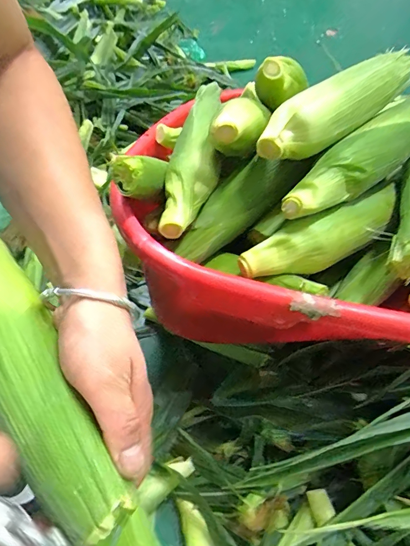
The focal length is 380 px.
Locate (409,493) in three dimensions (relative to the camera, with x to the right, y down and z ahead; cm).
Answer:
(18.8, 20.2, 34.7)

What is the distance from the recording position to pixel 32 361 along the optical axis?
0.701 ft

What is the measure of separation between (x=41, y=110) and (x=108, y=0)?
3.160 feet

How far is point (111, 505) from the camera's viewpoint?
185 mm

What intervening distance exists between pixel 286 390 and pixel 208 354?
0.13 metres

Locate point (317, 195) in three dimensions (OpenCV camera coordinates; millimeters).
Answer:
(99, -68, 338)

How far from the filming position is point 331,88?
35.5 cm

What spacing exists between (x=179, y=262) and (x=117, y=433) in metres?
0.18

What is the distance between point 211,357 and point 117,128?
1.831 ft

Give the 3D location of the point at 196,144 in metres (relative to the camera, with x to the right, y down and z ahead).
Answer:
(-0.010, -0.140, 0.419)

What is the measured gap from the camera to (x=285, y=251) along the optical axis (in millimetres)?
355

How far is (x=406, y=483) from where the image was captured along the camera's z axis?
1.143 feet

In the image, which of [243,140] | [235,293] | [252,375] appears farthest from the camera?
[252,375]

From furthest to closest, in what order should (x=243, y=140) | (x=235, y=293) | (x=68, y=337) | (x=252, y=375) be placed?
(x=252, y=375)
(x=243, y=140)
(x=235, y=293)
(x=68, y=337)

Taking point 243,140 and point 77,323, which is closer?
point 77,323

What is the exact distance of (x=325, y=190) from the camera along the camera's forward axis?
0.34 metres

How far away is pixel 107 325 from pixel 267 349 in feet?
1.14

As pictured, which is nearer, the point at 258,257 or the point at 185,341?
the point at 258,257

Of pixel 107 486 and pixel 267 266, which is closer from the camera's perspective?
pixel 107 486

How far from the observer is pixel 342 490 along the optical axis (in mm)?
421

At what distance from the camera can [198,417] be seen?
1.601 feet

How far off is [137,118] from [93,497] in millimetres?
854

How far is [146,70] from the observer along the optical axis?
0.96m
